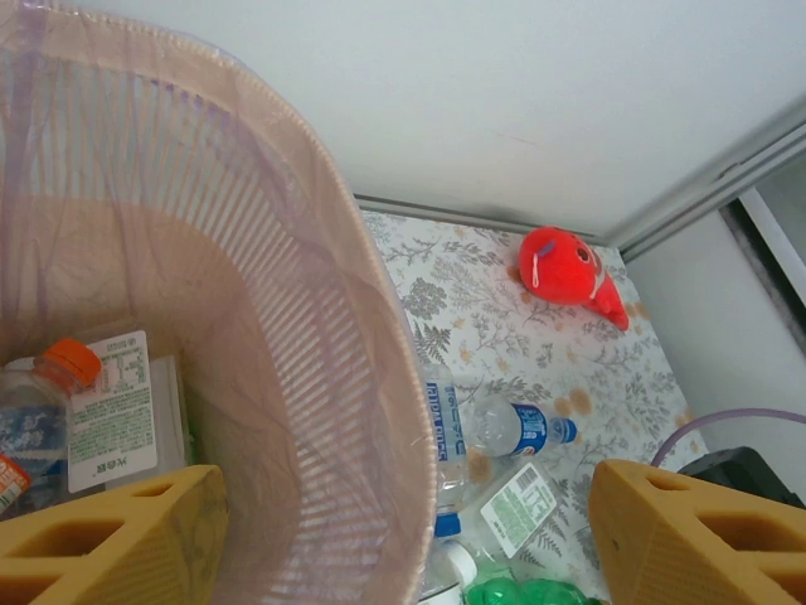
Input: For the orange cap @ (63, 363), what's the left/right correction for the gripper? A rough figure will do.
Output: Left 20 centimeters.
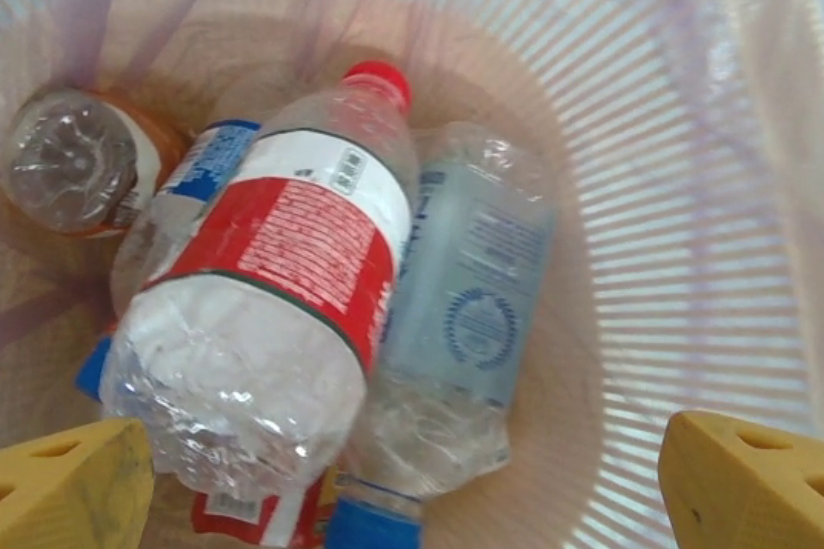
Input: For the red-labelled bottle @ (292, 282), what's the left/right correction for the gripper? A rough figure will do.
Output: Left 3 centimeters.
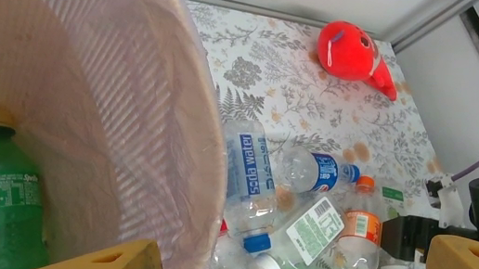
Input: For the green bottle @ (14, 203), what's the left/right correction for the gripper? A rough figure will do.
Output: Left 22 centimeters.
